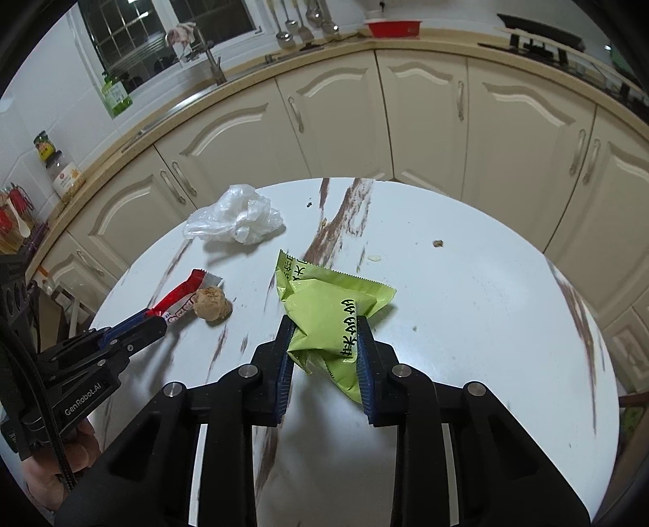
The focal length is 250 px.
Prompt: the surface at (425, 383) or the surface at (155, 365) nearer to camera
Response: The surface at (425, 383) is the nearer one.

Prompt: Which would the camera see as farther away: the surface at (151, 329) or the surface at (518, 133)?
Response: The surface at (518, 133) is further.

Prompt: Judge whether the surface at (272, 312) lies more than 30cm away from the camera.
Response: Nope.

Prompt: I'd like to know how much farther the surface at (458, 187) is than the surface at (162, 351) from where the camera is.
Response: Roughly 66.9cm farther from the camera.

